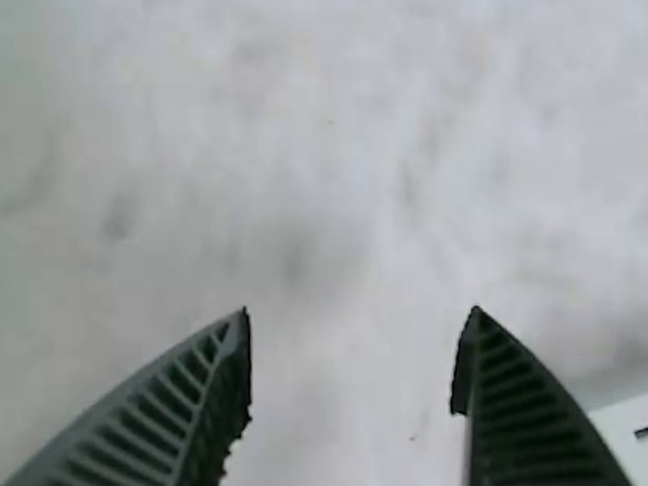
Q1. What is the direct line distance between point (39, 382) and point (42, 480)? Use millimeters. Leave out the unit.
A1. 70

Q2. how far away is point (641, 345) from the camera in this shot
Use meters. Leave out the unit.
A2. 0.146

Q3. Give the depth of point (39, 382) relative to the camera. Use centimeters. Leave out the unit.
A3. 15.2

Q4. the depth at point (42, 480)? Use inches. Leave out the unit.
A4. 3.4

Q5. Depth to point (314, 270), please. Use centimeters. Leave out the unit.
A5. 14.8

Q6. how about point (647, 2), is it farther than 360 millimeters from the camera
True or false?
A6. false

